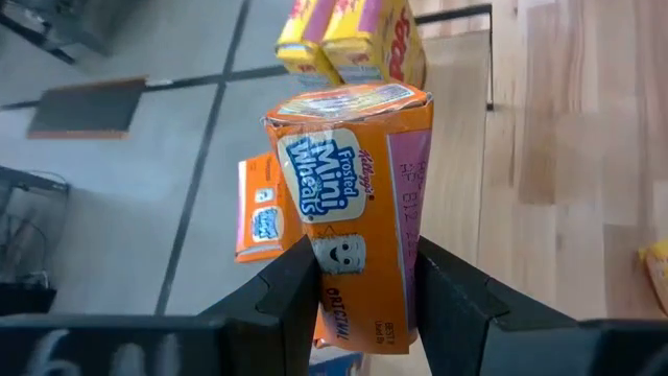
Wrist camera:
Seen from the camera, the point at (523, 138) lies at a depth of 42.6 cm.
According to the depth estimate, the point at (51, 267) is 224.2 cm from the camera.
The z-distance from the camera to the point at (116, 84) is 263.7 cm.
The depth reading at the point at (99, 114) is 259.9 cm.
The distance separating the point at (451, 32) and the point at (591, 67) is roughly 21.2 cm.
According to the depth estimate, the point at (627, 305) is 33.6 cm from the camera.
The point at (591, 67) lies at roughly 41.7 cm from the camera.
